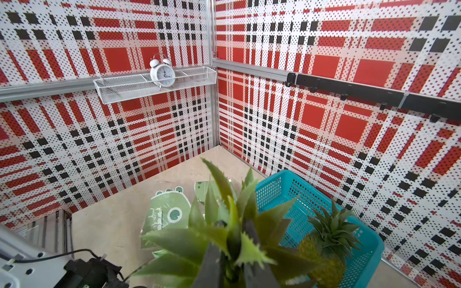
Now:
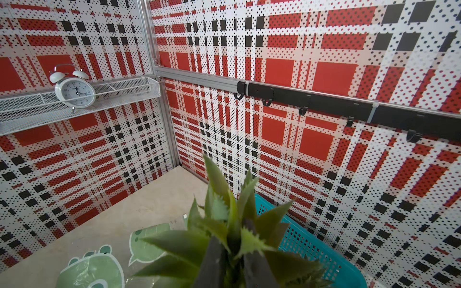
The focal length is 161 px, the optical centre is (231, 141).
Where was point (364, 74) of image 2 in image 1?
[399, 70]
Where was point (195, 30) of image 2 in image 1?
[254, 30]
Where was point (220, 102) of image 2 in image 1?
[266, 90]
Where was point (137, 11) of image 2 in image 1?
[205, 13]
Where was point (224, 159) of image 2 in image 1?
[262, 141]
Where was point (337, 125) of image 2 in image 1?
[372, 111]
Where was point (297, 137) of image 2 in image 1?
[334, 122]
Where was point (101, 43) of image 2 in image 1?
[179, 38]
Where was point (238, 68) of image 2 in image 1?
[289, 62]
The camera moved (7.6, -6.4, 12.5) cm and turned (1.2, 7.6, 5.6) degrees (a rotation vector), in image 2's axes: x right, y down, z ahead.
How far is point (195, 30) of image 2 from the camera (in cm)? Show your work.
In image 1: (254, 30)
Lens distortion: small, but non-square pixels can throw off triangulation
Depth ≈ 49.3 cm
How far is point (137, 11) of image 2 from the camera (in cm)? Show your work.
In image 1: (205, 13)
Lens distortion: small, but non-square pixels can throw off triangulation
Depth ≈ 57.4 cm
